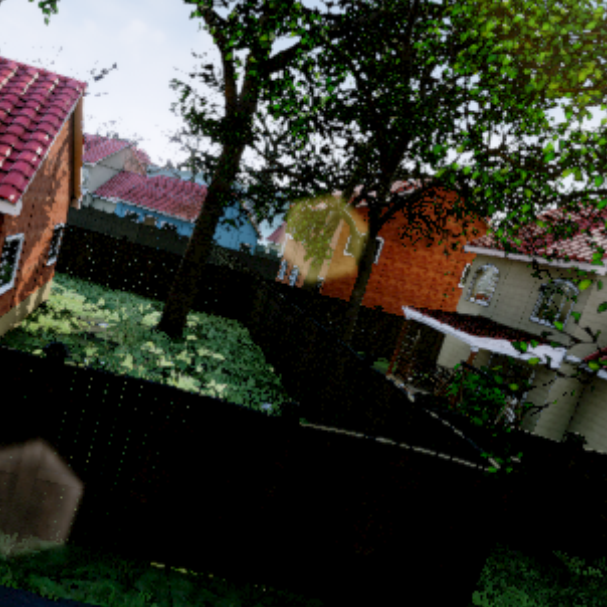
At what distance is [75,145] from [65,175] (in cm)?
99

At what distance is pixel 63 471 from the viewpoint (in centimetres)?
766

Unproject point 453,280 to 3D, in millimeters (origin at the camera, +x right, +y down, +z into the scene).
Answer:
(8089, -1160, 38848)

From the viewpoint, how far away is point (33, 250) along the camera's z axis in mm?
17181

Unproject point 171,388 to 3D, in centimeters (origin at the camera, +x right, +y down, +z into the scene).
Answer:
(-167, 107, 778)

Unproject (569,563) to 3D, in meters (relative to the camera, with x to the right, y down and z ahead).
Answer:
(4.80, 4.89, 12.66)

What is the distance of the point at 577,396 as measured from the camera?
23.0m

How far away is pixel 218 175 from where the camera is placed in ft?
74.4

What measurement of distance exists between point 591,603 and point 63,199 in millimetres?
17840

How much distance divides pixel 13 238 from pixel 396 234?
26386 millimetres

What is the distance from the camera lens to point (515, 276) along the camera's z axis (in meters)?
26.7

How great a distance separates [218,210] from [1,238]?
10580mm

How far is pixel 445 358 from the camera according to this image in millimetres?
29904

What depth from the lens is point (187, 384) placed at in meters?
17.2

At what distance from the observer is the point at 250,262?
5456 cm

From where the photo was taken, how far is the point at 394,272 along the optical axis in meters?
38.0

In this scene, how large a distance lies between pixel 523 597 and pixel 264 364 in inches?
525
